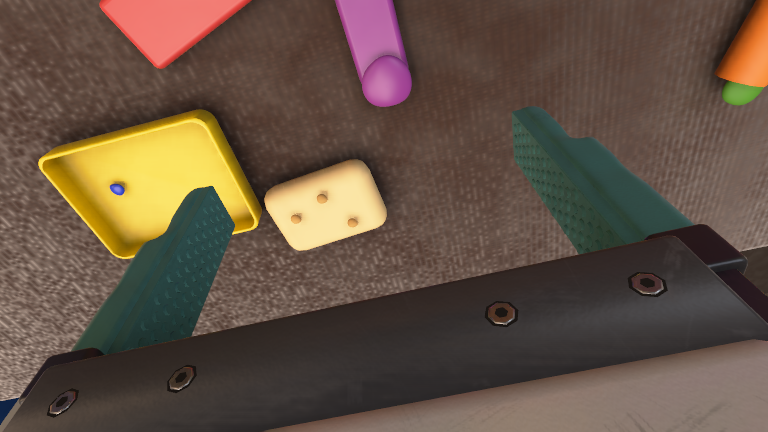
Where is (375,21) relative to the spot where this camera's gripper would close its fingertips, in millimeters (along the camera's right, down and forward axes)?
(2, -108, 107)

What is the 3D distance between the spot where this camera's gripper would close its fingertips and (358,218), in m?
0.176

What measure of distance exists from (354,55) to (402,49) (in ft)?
0.106

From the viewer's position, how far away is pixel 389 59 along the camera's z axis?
0.879 ft

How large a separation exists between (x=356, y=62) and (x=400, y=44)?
3.2 cm

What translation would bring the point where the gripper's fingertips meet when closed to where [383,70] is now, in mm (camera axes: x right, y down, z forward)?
(7, -81, 118)

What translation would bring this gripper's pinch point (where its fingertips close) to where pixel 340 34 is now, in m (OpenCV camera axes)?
(-0.021, -0.104, 0.118)

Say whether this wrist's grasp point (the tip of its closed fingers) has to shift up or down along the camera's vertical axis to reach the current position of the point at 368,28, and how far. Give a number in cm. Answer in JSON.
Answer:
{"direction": "up", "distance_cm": 10.4}

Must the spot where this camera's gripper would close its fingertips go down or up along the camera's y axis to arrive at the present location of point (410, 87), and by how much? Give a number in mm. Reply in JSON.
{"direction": "up", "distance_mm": 73}

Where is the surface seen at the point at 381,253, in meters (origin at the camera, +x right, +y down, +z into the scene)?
(-0.002, 0.036, 0.384)

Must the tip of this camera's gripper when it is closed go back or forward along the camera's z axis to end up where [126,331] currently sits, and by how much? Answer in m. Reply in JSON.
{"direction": "back", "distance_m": 0.056}

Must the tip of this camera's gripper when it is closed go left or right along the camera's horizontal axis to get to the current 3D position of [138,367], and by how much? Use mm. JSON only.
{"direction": "left", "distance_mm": 34}

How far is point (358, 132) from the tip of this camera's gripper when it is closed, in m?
0.167

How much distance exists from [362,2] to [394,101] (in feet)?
0.213

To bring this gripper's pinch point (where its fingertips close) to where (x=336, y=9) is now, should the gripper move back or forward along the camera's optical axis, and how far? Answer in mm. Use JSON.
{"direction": "forward", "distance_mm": 109}

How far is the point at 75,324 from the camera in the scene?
16.41 inches

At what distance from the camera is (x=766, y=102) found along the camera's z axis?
0.316 metres

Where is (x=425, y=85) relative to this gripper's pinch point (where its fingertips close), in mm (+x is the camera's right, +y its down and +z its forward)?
(38, -78, 141)

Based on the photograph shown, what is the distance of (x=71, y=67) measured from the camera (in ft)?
0.893

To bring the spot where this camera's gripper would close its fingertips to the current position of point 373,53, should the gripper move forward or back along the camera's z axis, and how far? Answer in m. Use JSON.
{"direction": "forward", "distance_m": 0.118}
